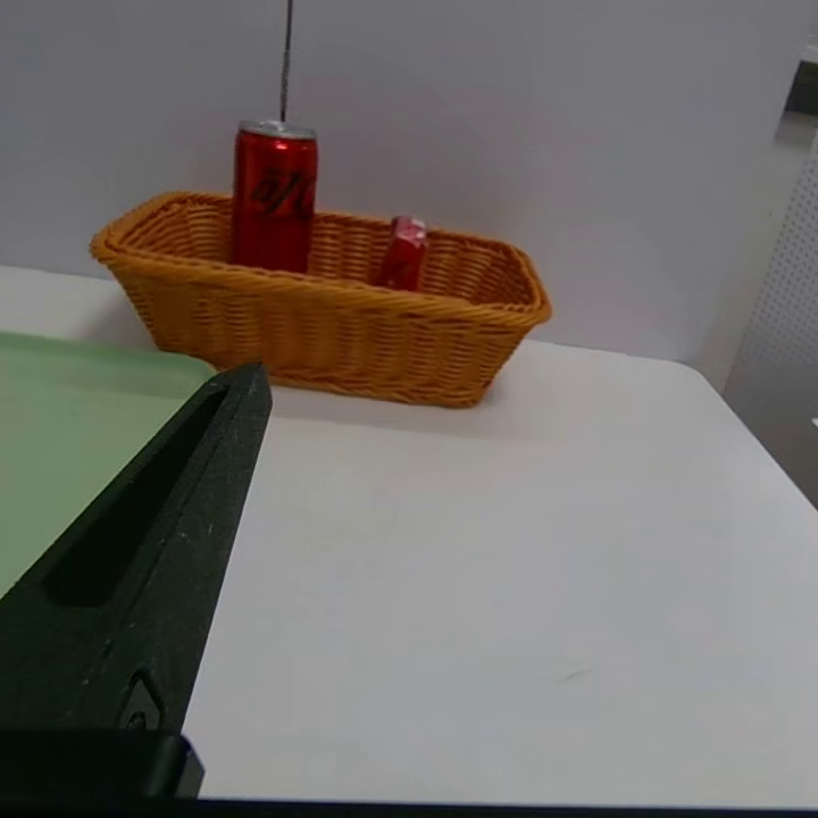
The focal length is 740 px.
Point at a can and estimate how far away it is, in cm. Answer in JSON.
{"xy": [275, 197], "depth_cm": 48.9}
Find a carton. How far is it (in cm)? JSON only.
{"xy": [403, 252], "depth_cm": 56.1}
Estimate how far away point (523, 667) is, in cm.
30.3
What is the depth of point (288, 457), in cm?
42.1
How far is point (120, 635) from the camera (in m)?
0.07
